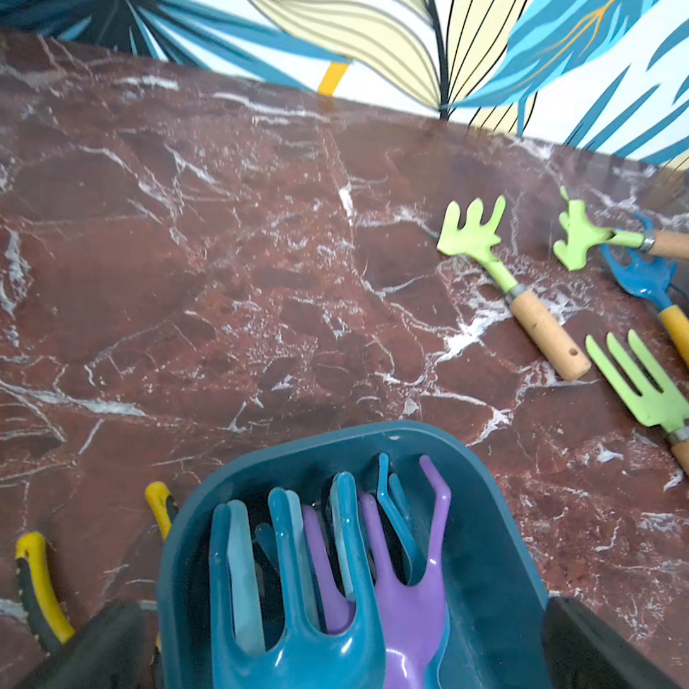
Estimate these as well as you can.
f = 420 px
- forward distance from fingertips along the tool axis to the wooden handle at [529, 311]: 285 mm.
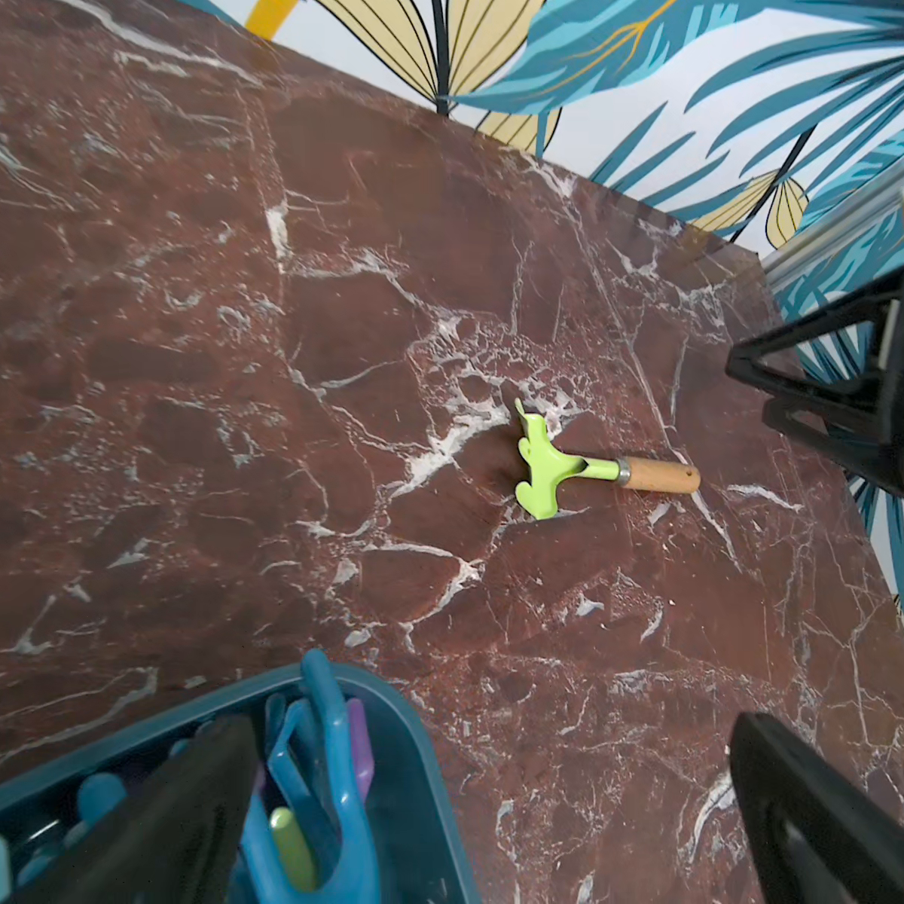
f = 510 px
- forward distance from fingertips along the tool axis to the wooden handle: 277 mm.
